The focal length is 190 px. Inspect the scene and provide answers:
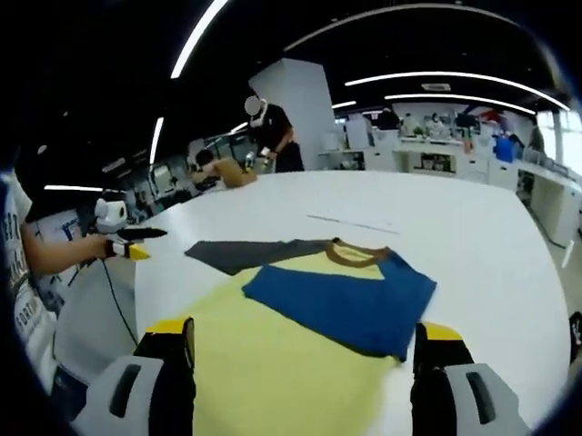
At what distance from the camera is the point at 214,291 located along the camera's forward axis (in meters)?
0.353

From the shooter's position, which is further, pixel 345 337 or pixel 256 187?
pixel 256 187

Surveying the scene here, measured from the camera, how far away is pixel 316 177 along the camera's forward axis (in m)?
1.083

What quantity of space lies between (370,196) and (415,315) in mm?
503

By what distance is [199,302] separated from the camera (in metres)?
0.327

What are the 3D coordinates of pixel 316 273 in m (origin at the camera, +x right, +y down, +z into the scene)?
(0.028, 0.073, 0.343)

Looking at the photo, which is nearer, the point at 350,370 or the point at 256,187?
the point at 350,370

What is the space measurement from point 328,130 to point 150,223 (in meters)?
2.989

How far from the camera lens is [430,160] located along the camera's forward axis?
359.6 centimetres

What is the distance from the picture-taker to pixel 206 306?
31.6 cm

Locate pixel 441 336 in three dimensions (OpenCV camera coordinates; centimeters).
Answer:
(7.4, 5.4, 7.1)

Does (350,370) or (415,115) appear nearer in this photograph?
(350,370)

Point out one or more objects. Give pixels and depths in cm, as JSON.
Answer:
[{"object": "blue sleeve", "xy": [346, 304], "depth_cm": 26.4}, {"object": "shirt", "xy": [272, 372], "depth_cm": 19.1}, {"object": "grey sleeve", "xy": [250, 253], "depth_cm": 46.1}, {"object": "thin pale strip", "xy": [348, 222], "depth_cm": 50.7}, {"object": "brown collar", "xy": [355, 255], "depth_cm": 36.5}]

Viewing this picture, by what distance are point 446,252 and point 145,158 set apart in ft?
18.736

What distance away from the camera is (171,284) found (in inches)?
15.77

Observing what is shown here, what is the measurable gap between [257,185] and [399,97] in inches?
226.16

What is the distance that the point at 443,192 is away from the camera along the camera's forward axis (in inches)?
22.29

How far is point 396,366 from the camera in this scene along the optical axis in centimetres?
16.4
